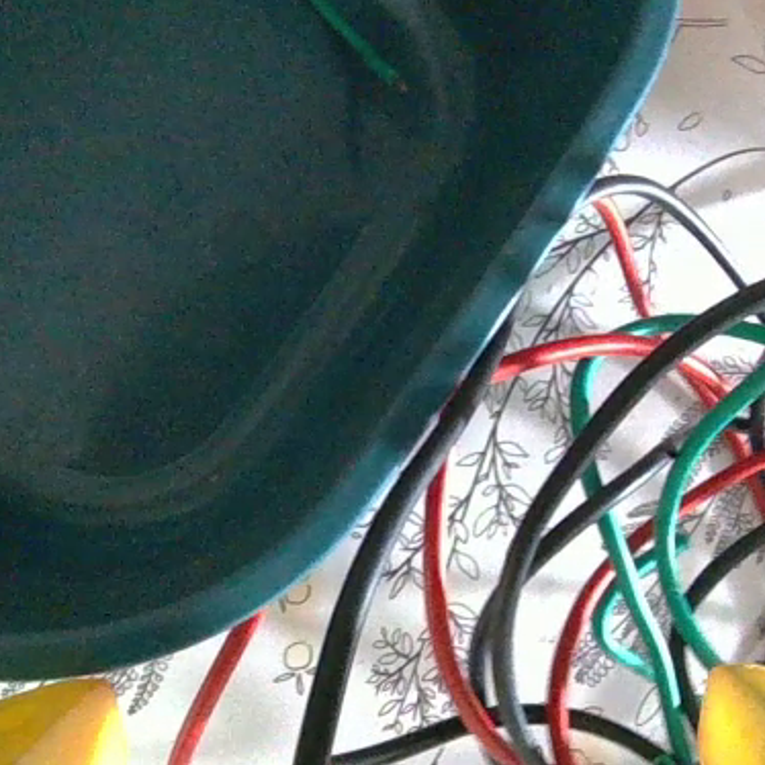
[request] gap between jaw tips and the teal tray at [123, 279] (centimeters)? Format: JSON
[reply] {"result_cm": 10.4}
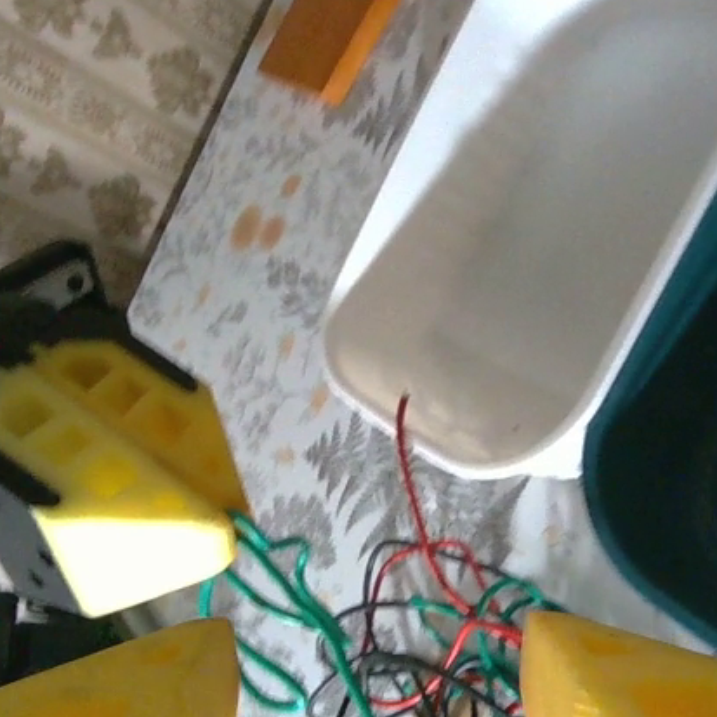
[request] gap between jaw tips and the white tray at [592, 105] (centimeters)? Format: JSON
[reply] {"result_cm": 31.6}
